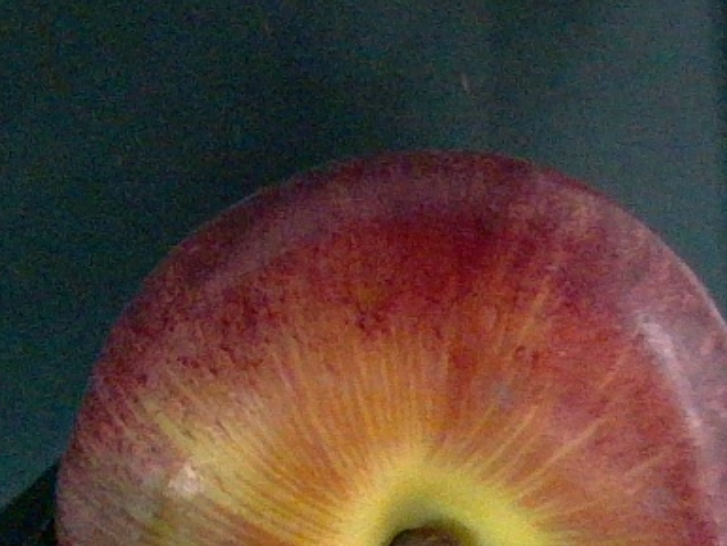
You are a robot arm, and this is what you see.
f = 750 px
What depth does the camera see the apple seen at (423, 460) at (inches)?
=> The range from the camera to the apple seen at (423, 460) is 2.5 in.
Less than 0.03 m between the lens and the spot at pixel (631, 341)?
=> no
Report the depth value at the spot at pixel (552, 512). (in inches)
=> Seen from the camera, the spot at pixel (552, 512) lies at a depth of 2.5 in.
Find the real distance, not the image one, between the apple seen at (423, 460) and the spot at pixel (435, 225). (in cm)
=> In the real scene, the apple seen at (423, 460) and the spot at pixel (435, 225) are separated by 2.0 cm, point to point.
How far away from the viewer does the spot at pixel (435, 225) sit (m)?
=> The estimated depth of the spot at pixel (435, 225) from the camera is 0.065 m.
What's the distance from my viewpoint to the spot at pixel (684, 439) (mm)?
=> The z-distance from the camera to the spot at pixel (684, 439) is 65 mm.
